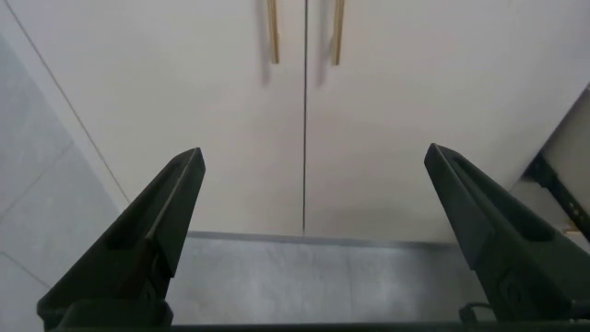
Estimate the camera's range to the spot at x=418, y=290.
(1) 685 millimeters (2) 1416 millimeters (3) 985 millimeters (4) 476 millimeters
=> (1) 685 millimeters
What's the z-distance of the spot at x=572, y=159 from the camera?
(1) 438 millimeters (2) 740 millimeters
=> (1) 438 millimeters
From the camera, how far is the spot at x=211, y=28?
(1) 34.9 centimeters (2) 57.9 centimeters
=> (1) 34.9 centimeters
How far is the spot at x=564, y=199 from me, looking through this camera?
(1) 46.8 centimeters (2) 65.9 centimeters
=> (1) 46.8 centimeters
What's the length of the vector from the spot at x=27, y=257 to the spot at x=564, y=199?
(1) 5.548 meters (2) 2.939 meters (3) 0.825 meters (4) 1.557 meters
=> (3) 0.825 meters
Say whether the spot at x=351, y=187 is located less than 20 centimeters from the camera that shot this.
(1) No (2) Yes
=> (1) No
